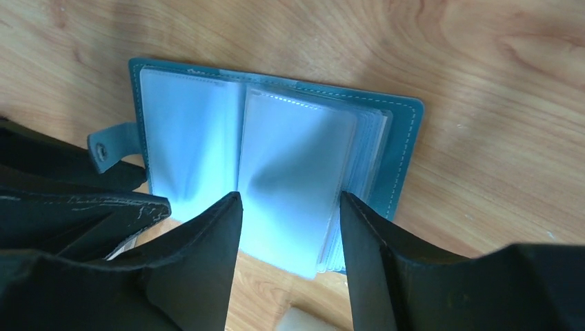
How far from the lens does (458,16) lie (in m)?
0.11

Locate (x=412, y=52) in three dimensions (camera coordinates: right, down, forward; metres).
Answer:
(0.052, -0.047, 0.124)

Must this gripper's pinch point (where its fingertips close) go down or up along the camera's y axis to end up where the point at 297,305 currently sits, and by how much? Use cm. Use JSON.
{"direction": "down", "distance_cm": 7.8}

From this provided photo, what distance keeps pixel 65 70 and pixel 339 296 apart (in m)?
0.23

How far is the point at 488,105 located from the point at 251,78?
0.11m

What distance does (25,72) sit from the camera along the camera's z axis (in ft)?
0.69

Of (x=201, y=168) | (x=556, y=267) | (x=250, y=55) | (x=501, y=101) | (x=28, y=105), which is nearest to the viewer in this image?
(x=556, y=267)

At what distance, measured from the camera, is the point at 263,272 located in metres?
0.20

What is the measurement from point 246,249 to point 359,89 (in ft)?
0.36

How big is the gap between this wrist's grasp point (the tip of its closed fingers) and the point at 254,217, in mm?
23

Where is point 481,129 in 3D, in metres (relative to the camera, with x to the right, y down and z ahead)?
(0.082, -0.014, 0.125)

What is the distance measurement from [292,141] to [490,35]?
0.09 m

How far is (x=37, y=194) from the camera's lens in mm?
111

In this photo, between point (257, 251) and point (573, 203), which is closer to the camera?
point (573, 203)

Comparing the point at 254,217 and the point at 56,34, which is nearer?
the point at 254,217

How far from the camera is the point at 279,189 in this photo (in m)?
0.15

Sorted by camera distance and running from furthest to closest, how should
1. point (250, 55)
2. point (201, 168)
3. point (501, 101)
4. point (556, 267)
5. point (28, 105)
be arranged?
point (28, 105) → point (201, 168) → point (250, 55) → point (501, 101) → point (556, 267)

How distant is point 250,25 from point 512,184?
14.0 centimetres

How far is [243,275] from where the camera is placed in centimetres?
20.8

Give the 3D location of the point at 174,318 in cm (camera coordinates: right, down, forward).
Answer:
(-2.6, 3.5, 6.6)

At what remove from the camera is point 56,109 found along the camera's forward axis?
0.701 ft

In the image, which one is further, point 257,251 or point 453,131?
point 257,251

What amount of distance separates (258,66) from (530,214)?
0.14 meters

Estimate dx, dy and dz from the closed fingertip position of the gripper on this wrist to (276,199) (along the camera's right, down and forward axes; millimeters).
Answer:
(-1, 1, 6)

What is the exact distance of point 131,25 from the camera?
0.17 meters

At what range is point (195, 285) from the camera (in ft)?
0.26

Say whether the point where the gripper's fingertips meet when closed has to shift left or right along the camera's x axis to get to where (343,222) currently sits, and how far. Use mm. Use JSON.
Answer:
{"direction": "right", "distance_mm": 29}
